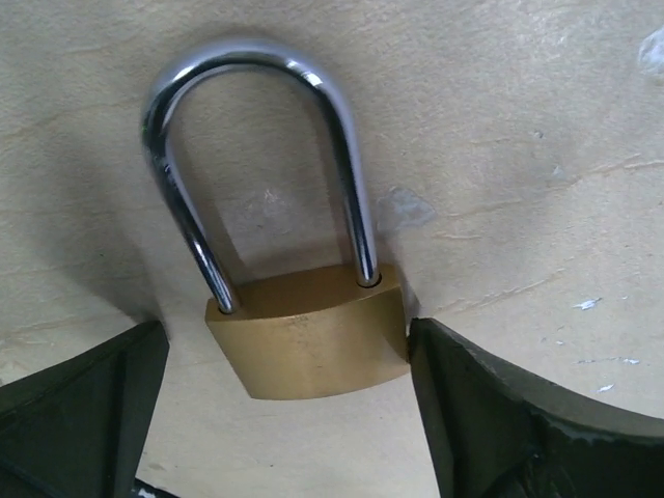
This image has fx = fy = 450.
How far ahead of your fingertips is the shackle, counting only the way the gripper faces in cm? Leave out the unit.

0.7

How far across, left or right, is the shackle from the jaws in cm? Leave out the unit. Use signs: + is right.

-0.8

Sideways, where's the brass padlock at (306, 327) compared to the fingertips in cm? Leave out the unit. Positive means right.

0.6

